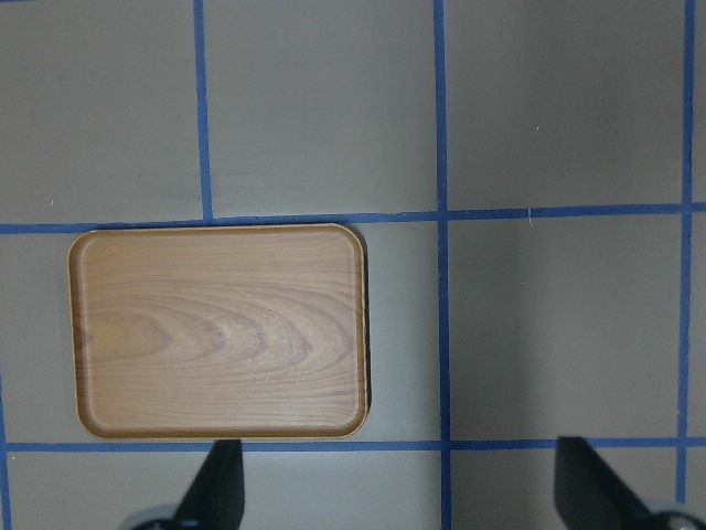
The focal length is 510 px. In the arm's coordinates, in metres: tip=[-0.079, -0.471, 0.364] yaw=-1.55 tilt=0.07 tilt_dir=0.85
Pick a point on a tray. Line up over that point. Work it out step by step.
Tray: pixel (222, 332)
Spot straight below the gripper: (388, 302)
Gap right in the picture ≈ -0.175 m
Gap up in the picture ≈ -0.031 m
Picture right, in the arm's axes = (cos(yaw), sin(yaw)) = (cos(-1.55), sin(-1.55)) = (0.021, -1.000)
Picture up, in the arm's axes = (-sin(yaw), cos(yaw)) = (1.000, 0.021)
Move = gap right × picture right + gap up × picture up = -0.175 × (0.021, -1.000) + (-0.031) × (1.000, 0.021) = (-0.035, 0.174) m
New position = tip + move = (-0.079, -0.471) + (-0.035, 0.174) = (-0.114, -0.297) m
Distance to move = √((-0.035)² + 0.174²) = 0.177 m
Lined up already (within 0.02 m)? 0.177 ≥ 0.02, so no
